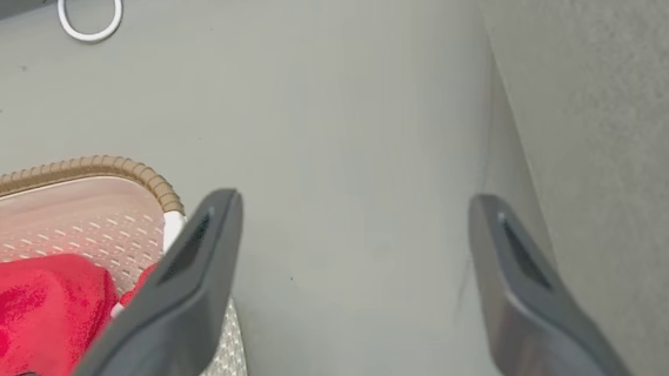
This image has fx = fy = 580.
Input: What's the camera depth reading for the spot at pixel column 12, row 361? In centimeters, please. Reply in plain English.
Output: From where the picture was taken, the spot at pixel column 12, row 361 is about 35.3 cm away.
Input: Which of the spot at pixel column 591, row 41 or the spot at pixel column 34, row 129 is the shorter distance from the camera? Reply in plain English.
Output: Comparing the spot at pixel column 591, row 41 with the spot at pixel column 34, row 129, the nearer to the camera is the spot at pixel column 591, row 41.
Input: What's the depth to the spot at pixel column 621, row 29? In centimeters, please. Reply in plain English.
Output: Along the camera's viewing axis, the spot at pixel column 621, row 29 is 15.9 cm out.
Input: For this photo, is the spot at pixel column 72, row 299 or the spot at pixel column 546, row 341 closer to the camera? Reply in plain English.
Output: Between the spot at pixel column 72, row 299 and the spot at pixel column 546, row 341, the one more in the foreground is the spot at pixel column 546, row 341.
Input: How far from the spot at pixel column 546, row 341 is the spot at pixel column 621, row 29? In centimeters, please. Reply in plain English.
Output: In the real scene, the spot at pixel column 621, row 29 and the spot at pixel column 546, row 341 are separated by 12.0 cm, point to point.
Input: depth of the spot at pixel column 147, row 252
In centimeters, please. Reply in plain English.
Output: The spot at pixel column 147, row 252 appears at a camera distance of 41.0 cm.
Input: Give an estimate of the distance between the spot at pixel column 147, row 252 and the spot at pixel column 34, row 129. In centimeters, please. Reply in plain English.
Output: A straight line from the spot at pixel column 147, row 252 to the spot at pixel column 34, row 129 would be 28.0 cm long.
